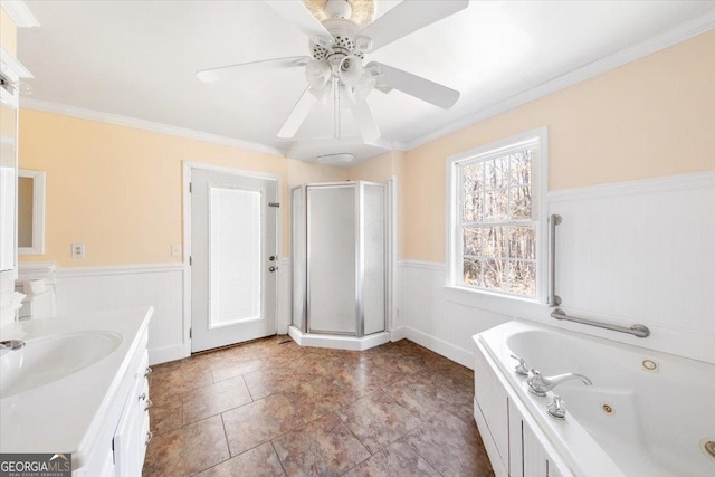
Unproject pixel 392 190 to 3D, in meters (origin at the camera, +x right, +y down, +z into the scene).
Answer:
(0.42, -0.58, 3.19)

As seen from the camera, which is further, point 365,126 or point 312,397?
point 312,397

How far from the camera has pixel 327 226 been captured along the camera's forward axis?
3127mm

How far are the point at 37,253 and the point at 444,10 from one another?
10.6 feet

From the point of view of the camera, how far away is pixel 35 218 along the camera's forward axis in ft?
6.90

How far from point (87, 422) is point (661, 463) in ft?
7.29

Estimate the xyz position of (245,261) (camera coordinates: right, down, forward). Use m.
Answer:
(-1.32, 0.28, 3.11)

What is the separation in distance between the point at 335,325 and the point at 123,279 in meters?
2.11

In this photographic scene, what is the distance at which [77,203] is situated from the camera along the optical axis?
2.27 m

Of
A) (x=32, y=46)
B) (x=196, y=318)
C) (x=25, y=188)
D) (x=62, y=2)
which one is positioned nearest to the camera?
(x=62, y=2)

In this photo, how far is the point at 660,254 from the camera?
4.94 ft

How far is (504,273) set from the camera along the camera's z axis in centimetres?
233

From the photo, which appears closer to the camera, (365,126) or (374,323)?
(365,126)

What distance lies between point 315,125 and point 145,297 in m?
2.36

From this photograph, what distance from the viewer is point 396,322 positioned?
10.5 ft

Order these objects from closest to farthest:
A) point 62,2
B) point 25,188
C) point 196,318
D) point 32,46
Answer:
point 62,2
point 32,46
point 25,188
point 196,318

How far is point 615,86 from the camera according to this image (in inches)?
65.8

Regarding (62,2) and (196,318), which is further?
(196,318)

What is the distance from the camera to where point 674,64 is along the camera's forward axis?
58.1 inches

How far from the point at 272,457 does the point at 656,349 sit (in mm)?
2262

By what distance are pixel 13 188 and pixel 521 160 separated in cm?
327

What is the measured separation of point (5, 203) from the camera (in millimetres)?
1258

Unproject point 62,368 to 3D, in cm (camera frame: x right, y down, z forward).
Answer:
(-122, 54, 109)
